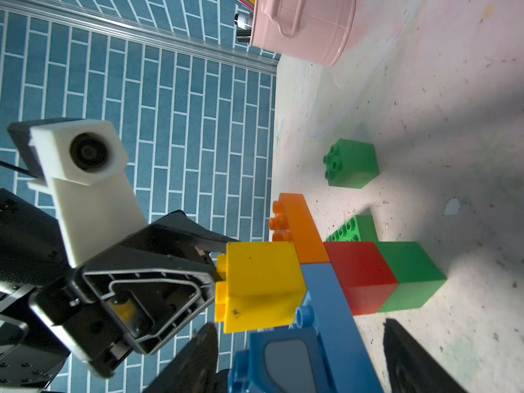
Please report the left/right offset of the yellow square brick at pixel (259, 282) from the gripper. [cm] Roughly is fine. Just the number. Positive means left.
Answer:
+2
Relative to the gripper, is the blue oblong brick at pixel (327, 306) on the left? (yes/no)
Answer:
no
Compute the distance along the gripper's forward axis from the finger tips to the blue oblong brick at pixel (327, 306). [cm] Roughly is fine. Just the number.
Answer:
1
Forward gap along the approach axis between gripper tips and the yellow square brick at pixel (259, 282), in cm? Roughly is fine. Just the number.
Answer:
2
